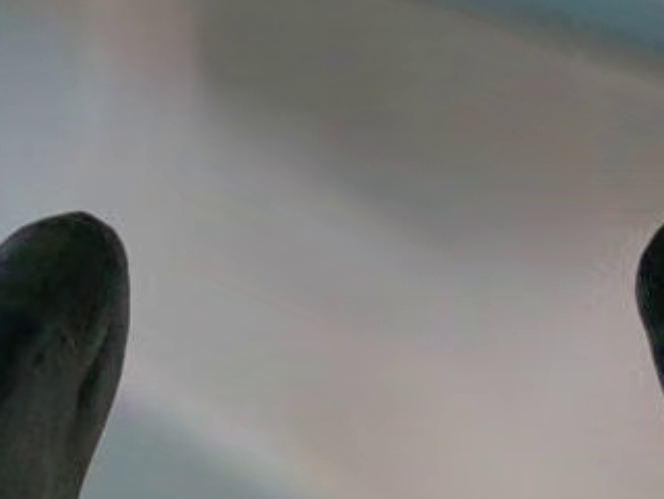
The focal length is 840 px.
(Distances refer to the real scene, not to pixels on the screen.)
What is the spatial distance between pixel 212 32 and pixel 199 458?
0.13 meters

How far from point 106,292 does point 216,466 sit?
0.16 metres

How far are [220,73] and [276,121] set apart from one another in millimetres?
16

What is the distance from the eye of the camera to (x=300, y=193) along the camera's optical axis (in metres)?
0.18

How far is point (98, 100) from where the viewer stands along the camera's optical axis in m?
0.20

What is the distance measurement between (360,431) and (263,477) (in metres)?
0.04

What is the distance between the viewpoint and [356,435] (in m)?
0.21

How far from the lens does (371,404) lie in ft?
0.66

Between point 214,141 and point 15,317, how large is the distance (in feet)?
0.39

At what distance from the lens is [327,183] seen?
0.569ft

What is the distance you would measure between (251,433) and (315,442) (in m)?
0.02

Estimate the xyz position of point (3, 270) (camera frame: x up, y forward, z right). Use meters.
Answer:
(-0.002, 0.083, -0.033)

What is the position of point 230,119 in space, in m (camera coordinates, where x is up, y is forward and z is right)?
(0.028, 0.181, -0.022)

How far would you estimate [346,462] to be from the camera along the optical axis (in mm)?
220

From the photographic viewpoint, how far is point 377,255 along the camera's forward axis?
0.17 metres

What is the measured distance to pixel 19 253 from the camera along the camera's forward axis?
8.7 centimetres

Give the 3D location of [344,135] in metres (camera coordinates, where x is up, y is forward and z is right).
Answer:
(0.022, 0.164, 0.002)

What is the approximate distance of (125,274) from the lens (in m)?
0.10
